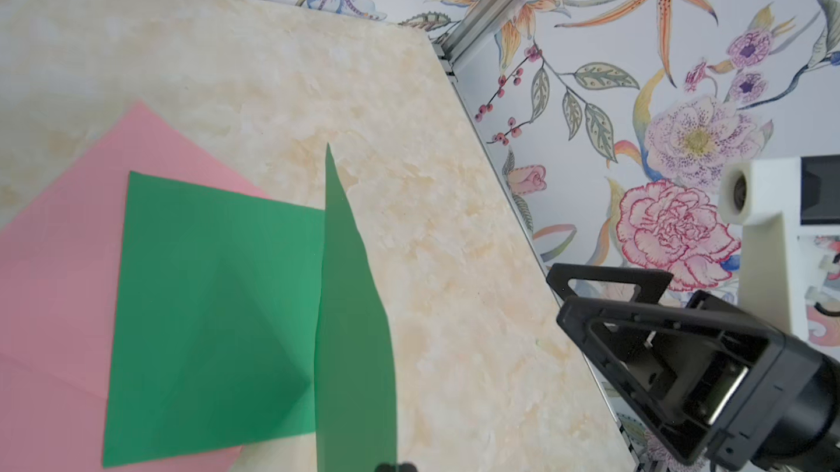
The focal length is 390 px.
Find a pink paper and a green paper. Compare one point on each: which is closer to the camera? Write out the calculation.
Pink paper: pixel (27, 299), depth: about 23.5 cm
Green paper: pixel (222, 253), depth: about 31.5 cm
Compare the depths: 23.5 < 31.5
Closer: pink paper
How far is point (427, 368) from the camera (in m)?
0.403
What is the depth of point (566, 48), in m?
0.586
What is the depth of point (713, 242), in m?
0.522
